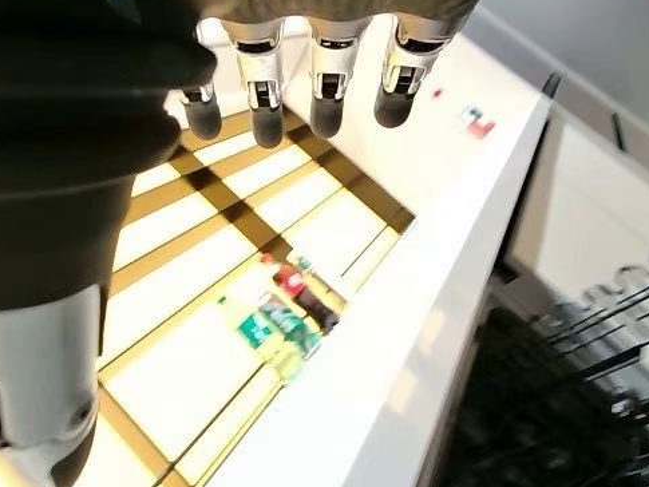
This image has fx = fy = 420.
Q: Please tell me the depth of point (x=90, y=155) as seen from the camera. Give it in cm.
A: About 5.5 cm.
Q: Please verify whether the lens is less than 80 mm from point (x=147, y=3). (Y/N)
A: Y
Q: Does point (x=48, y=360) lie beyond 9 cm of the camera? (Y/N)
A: N
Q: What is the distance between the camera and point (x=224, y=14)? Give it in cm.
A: It's about 8.2 cm away.
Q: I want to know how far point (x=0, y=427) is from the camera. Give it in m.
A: Close to 0.070 m.
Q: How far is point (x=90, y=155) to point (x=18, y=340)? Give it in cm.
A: Around 3.4 cm.
